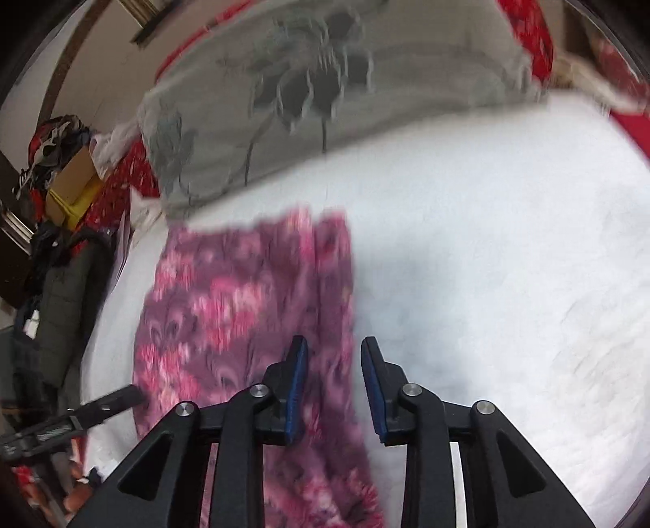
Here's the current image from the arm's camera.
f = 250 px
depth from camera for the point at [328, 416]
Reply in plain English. The distance between the lens and the point at [328, 416] is 11.6 cm.
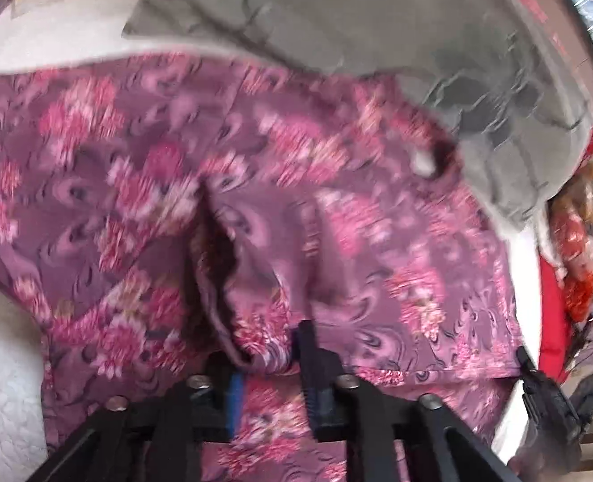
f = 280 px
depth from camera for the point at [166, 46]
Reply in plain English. The distance between the lens and the point at [166, 46] is 17.0 cm.
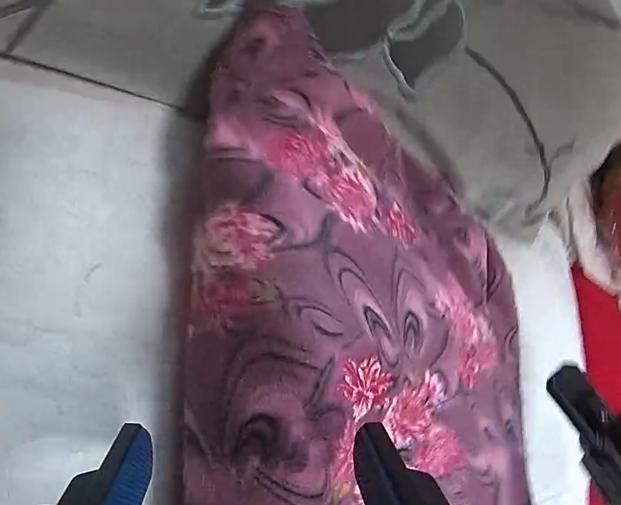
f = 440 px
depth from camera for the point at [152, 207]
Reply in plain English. The distance between the lens and the point at [152, 207] is 17.4 cm.
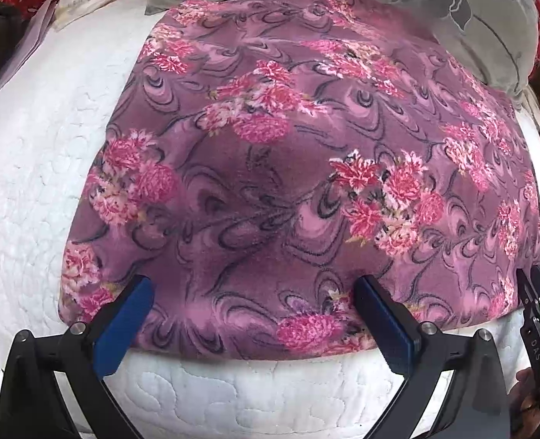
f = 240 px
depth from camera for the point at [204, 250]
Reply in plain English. The distance between the lens and the point at [204, 250] is 10.8 cm.
